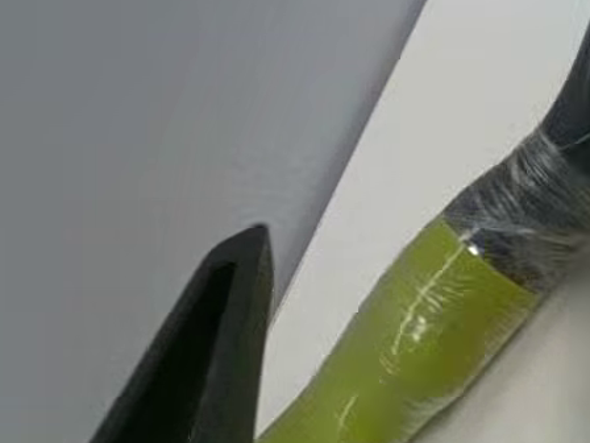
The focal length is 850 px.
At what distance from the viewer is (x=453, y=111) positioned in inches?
8.81

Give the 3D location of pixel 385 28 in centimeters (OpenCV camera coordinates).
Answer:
(2.5, -5.2, 23.3)

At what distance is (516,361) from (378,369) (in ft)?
0.110

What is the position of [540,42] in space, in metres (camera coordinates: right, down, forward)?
(0.063, -0.045, 0.214)

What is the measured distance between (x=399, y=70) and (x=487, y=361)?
8.9 cm

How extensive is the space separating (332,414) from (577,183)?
0.073 m

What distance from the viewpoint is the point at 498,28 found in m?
0.223

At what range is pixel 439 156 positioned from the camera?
0.223m

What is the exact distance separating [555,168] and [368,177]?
7.8cm

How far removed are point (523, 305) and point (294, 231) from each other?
0.077m

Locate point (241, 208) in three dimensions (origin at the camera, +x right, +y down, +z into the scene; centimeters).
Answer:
(-1.3, -0.3, 22.5)

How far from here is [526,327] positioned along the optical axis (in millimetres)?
190

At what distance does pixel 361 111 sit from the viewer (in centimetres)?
23.7

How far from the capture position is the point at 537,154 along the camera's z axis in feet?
0.548

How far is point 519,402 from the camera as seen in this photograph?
185mm

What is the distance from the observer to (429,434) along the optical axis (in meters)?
0.197

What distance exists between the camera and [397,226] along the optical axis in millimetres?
224
